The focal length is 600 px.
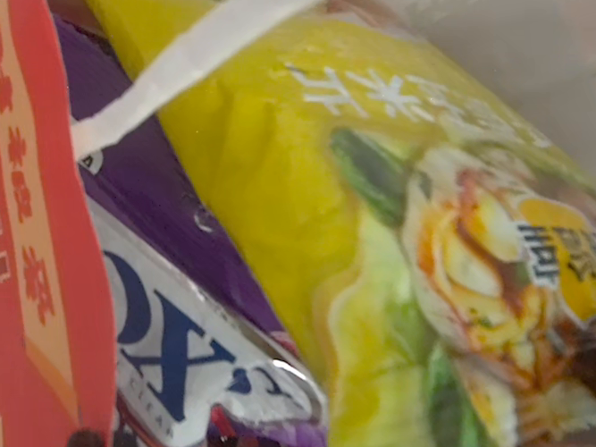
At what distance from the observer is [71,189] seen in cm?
9.6

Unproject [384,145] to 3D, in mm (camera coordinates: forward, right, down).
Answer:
(125, 15, -15)

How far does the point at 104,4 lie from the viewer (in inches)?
5.28

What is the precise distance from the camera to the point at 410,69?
6.07 inches

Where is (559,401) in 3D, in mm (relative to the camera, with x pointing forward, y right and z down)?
(127, 41, 26)

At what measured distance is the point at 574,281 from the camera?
13.7cm

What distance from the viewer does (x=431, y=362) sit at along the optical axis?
11.1 cm

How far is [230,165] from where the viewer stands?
0.398ft

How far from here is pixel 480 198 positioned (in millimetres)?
130

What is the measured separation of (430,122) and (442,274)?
0.119 feet

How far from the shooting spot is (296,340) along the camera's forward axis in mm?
113

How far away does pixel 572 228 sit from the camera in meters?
0.143

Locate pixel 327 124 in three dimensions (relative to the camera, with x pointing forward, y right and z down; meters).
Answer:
(0.122, 0.005, -0.018)
